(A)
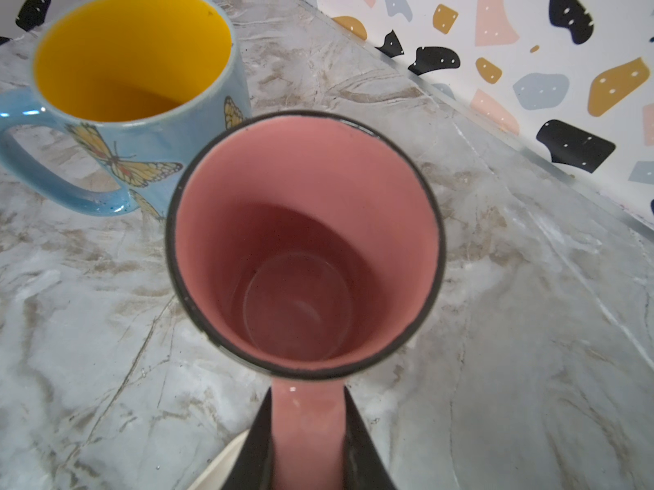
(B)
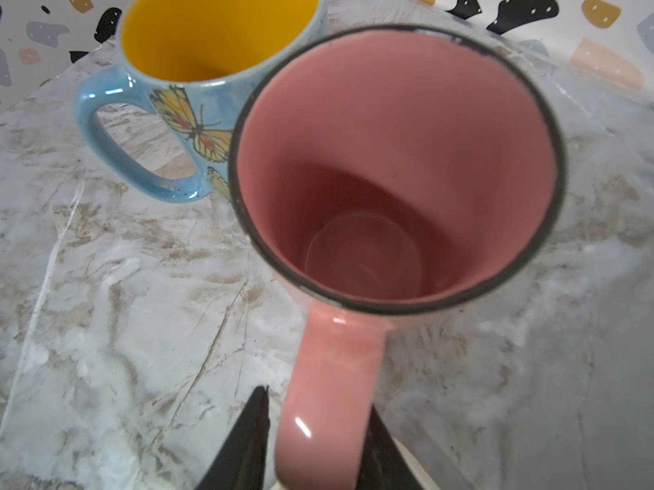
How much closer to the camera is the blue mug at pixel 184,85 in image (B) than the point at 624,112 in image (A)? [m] 0.144
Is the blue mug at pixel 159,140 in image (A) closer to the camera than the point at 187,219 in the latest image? Yes.
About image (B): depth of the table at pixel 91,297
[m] 0.188
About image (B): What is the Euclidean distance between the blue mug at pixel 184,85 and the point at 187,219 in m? 0.134
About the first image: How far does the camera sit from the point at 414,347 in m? 0.193
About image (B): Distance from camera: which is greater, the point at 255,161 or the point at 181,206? point at 181,206
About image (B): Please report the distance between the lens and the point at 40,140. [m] 0.246
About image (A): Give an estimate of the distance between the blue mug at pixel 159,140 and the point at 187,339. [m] 0.127
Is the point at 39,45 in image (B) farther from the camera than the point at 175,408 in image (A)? Yes.
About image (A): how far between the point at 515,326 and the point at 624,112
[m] 0.185
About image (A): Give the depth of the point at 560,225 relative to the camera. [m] 0.240
